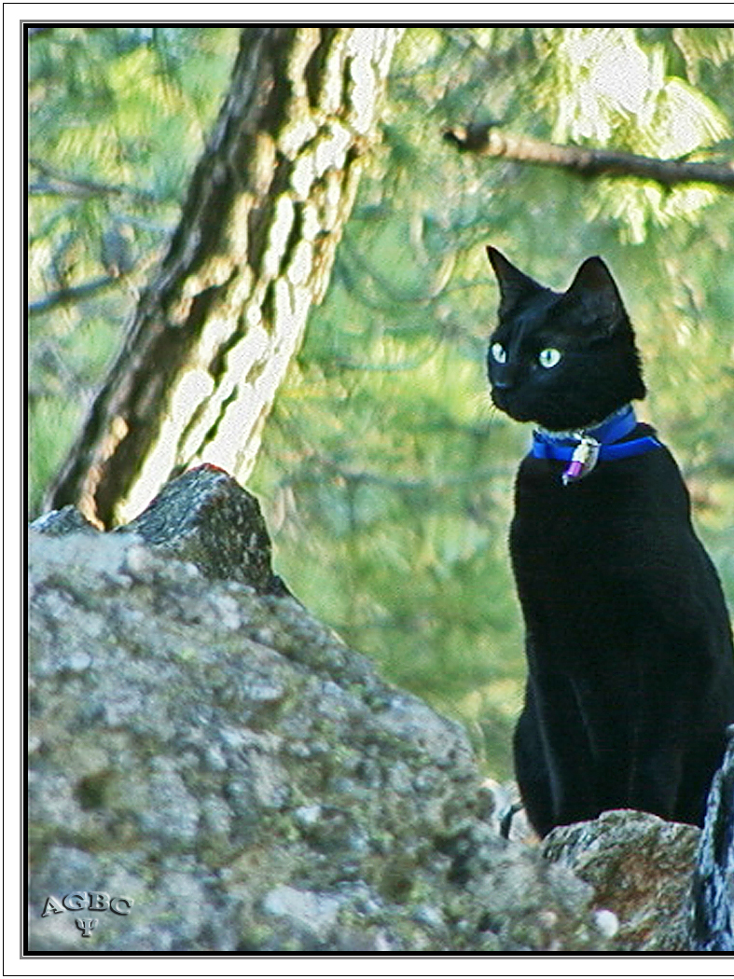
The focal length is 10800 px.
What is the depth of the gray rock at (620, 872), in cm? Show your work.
Endpoints: (540, 847), (699, 847)
Actual size ≈ 11.2 cm
Apparent size = 699 - 540 = 159 px
Depth = focal length × actual size / apparent size = 10800 × 11.2 / 159 = 760.8 cm
